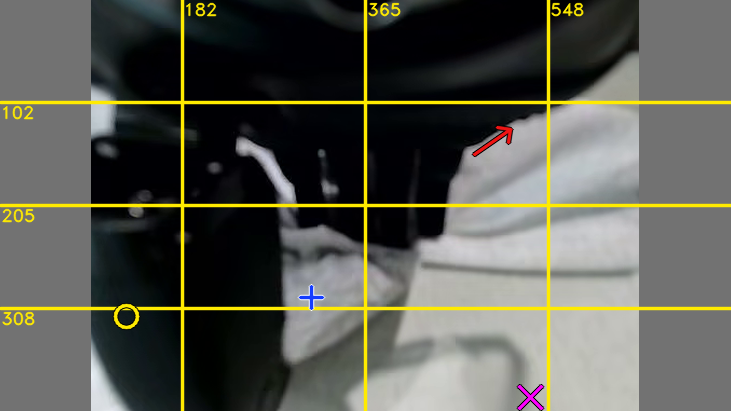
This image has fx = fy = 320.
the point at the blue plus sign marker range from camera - 11.1 centimetres
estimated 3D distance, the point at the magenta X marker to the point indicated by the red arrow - 11.2 centimetres
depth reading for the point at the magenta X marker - 10.3 centimetres
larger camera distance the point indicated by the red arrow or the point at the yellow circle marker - The point indicated by the red arrow
